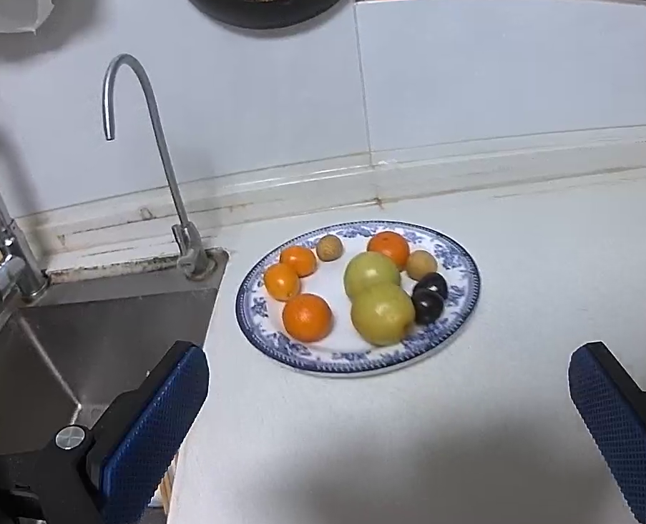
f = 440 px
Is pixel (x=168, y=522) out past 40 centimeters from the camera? No.
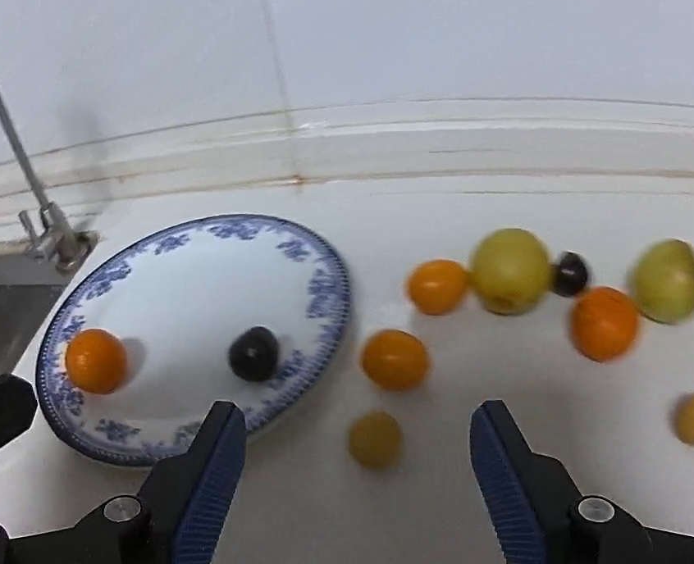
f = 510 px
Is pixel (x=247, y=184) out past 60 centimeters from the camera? No.
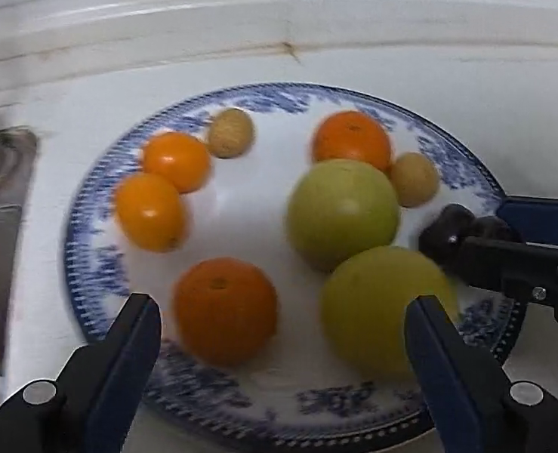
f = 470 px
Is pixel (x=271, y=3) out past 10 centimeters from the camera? Yes.
